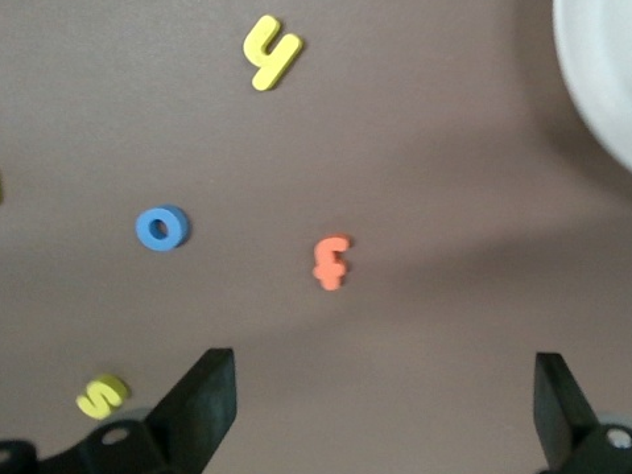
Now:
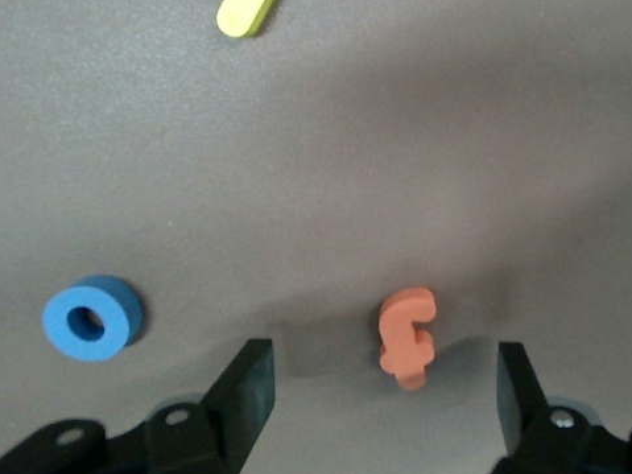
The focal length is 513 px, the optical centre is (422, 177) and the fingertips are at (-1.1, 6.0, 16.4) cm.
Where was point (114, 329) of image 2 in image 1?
[173, 235]
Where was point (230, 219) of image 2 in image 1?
[243, 183]
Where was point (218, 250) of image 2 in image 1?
[235, 199]
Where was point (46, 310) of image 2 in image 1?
[139, 219]
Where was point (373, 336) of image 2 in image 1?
[311, 257]
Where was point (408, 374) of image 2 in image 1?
[328, 280]
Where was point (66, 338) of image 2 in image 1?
[146, 236]
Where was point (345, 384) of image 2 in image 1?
[293, 282]
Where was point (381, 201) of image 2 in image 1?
[325, 182]
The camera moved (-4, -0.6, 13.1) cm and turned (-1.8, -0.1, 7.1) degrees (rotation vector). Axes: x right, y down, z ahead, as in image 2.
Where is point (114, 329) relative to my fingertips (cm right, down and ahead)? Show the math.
In image 1: (173, 235)
Lens distortion: small
With the camera's turn undone = (173, 235) rotated by (1.8, 0.1, -7.1) degrees = (183, 249)
Parallax in y = 249 - 329 = -80 px
Pixels from centre = 249 - 177 = 72 px
Depth = (focal length · move down - pixels from centre · move ahead) / parallax = (513 · (-0.6) - 72 · 13.1) / (-80) = (-307.8 - 943.2) / (-80) = -1251 / (-80) = 15.6 cm
Right of the camera ≈ -9.5 cm
Down from the camera ≈ 4.7 cm
From the fingertips = (right, down, depth) - fingertips = (-9.5, 4.7, 15.6) - (-1.1, 6.0, 16.4) = (-8.4, -1.3, -0.8) cm
Between the fingers? no
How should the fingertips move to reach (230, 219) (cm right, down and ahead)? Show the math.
In image 1: (243, 183)
Lens distortion: small
With the camera's turn undone = (243, 183) rotated by (1.8, 0.1, -7.1) degrees = (245, 189)
Parallax in y = 189 - 219 = -30 px
Pixels from centre = 189 - 177 = 12 px
Depth = (focal length · move down - pixels from centre · move ahead) / parallax = (513 · (-0.6) - 12 · 13.1) / (-30) = (-307.8 - 157.2) / (-30) = -465 / (-30) = 15.5 cm
Right of the camera = (x - centre x) · depth / focal length = (230 - 422) · 15.5 / 513 = -5.8 cm
Down from the camera = (y - centre y) · depth / focal length = (219 - 177) · 15.5 / 513 = 1.3 cm
From the fingertips = (right, down, depth) - fingertips = (-5.8, 1.3, 15.5) - (-1.1, 6.0, 16.4) = (-4.7, -4.7, -0.9) cm
Between the fingers? no
